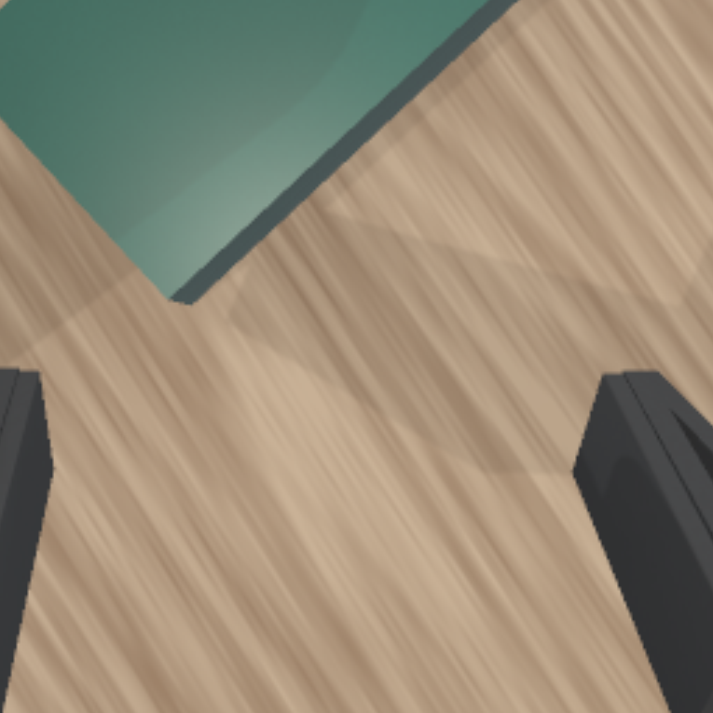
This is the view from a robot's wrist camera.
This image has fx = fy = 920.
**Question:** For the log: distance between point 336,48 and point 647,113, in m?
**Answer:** 0.055 m

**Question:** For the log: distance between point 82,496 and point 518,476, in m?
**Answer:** 0.064 m

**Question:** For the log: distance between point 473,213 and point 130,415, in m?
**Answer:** 0.059 m

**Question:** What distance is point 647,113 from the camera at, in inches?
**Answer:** 5.5 in

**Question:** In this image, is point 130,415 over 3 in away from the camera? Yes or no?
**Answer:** yes

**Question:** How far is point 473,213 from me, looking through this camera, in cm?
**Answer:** 13.9 cm

